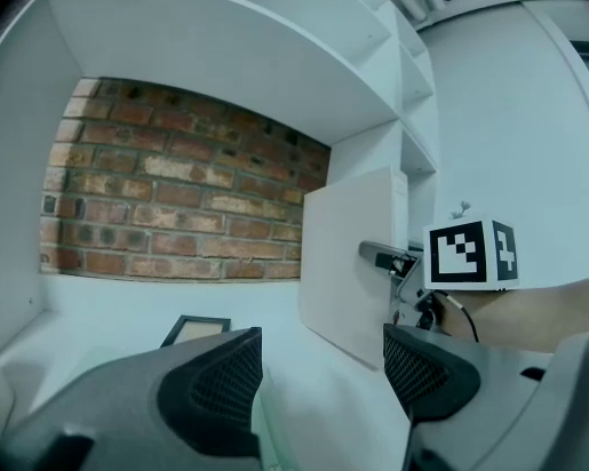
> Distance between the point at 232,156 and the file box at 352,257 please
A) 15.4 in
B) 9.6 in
A
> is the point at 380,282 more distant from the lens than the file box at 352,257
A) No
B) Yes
A
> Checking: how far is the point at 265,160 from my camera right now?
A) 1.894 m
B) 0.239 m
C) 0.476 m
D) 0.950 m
C
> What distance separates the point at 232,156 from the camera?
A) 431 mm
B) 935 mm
A
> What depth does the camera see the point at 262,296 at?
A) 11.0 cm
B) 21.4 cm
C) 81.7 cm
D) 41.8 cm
D
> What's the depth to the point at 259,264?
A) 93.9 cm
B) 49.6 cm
B
